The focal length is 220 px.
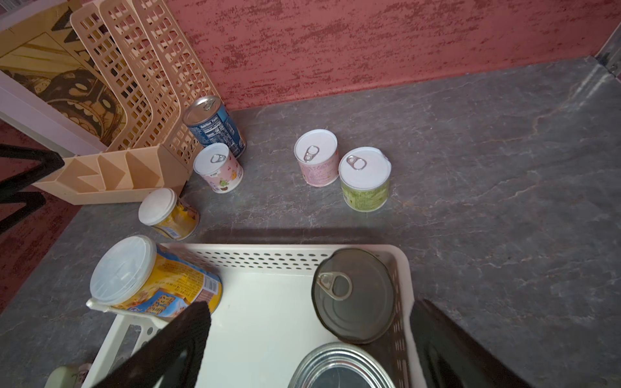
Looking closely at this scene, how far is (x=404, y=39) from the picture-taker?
0.457 m

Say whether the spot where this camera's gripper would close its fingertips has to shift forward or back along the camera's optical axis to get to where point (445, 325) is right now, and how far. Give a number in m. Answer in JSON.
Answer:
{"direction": "back", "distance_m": 0.019}

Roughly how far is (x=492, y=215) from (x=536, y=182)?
0.083m

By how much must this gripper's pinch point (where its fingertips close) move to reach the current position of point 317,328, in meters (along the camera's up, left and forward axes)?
(-0.114, -0.013, 0.183)

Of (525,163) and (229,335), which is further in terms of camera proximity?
(525,163)

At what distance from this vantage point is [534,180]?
0.313 m

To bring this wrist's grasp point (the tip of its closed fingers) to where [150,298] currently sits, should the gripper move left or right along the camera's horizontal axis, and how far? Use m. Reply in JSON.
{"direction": "left", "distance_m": 0.168}

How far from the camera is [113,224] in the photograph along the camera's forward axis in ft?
1.588

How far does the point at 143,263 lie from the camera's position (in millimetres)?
223

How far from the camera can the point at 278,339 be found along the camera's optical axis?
28.2cm

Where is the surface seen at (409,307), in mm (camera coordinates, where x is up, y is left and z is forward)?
(-100, -93, 197)

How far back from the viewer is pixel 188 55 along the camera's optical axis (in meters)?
0.527

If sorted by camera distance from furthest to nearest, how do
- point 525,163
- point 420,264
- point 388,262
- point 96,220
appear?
point 96,220 → point 525,163 → point 420,264 → point 388,262

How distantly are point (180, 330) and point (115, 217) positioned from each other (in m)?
0.572

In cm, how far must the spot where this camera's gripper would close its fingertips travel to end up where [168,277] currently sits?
22.2

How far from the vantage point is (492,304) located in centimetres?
25.0

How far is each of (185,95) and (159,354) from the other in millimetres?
559

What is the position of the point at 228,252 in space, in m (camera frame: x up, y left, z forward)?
(-0.077, 0.104, 0.291)

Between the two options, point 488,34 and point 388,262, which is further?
point 488,34

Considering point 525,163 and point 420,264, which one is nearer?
point 420,264

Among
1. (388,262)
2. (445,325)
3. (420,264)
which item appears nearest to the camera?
(445,325)

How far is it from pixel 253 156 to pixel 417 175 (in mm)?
334

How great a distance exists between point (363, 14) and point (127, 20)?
1.655 ft

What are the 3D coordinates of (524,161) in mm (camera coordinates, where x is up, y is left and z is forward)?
(40, -333, 331)

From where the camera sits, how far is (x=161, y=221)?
0.363 metres

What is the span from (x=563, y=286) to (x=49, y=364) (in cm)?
71.8

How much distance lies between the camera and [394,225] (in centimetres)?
32.9
